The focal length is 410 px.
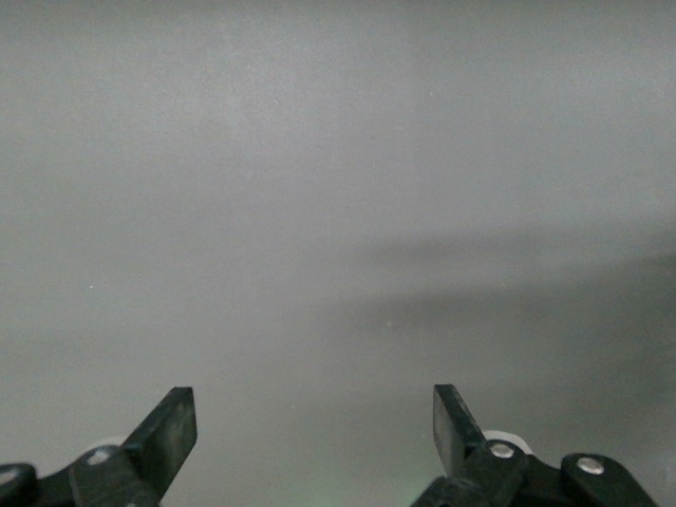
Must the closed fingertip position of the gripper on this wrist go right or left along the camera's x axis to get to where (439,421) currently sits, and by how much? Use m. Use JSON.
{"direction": "right", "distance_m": 0.045}

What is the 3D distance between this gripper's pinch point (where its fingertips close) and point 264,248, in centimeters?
37.4

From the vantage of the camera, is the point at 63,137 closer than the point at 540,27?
No

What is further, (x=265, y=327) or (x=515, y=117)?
(x=265, y=327)

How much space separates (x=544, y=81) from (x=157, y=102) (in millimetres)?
450

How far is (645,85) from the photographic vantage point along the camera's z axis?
46.7 centimetres

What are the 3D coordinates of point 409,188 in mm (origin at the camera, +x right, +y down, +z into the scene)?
(83, -85, 500)

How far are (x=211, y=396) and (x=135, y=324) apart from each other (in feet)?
0.473

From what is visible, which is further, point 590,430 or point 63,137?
point 590,430

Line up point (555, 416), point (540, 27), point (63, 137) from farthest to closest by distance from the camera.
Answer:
point (555, 416) → point (63, 137) → point (540, 27)

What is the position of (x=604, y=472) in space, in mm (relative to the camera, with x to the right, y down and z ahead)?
(60, 49, 93)

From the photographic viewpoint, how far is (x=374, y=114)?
1.570ft

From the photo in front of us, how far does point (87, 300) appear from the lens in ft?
1.772

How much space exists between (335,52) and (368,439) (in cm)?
51.5

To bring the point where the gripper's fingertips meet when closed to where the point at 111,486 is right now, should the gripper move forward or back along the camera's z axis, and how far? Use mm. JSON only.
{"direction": "back", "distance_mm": 73}

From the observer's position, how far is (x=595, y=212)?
50.5cm

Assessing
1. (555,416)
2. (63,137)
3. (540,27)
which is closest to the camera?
(540,27)

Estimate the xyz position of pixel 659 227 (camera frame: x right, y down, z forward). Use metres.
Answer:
(0.400, -0.038, 0.510)

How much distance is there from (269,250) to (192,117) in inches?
7.18

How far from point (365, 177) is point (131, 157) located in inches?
11.24

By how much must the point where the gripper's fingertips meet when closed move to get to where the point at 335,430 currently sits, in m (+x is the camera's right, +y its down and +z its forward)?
(0.002, 0.186, 0.423)

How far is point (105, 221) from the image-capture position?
51.3cm

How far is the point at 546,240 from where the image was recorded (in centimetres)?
51.5

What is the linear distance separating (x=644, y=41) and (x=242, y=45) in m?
0.453

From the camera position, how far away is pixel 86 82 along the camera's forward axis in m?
0.472

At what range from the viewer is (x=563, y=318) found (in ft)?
1.775

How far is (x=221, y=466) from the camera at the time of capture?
0.605 metres
